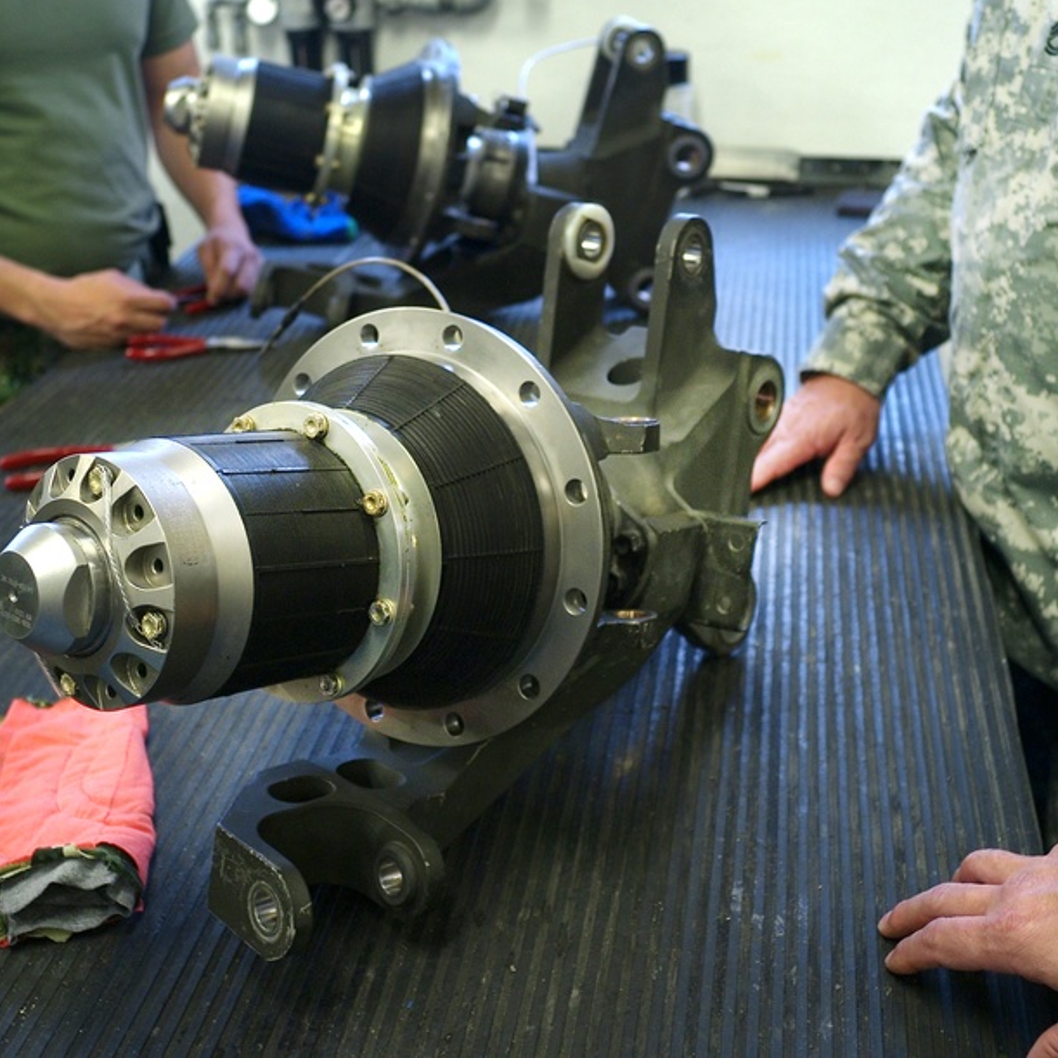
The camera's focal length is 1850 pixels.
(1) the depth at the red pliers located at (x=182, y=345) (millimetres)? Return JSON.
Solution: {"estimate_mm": 1915}
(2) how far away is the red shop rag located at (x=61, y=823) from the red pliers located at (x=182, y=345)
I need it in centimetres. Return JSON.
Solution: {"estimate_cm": 79.4}
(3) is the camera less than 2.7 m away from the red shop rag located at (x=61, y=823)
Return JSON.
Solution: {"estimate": true}
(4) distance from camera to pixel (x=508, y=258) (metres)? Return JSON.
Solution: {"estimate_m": 1.906}
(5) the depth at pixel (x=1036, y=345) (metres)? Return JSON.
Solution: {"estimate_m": 1.439}
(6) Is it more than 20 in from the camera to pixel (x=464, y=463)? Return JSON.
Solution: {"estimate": true}
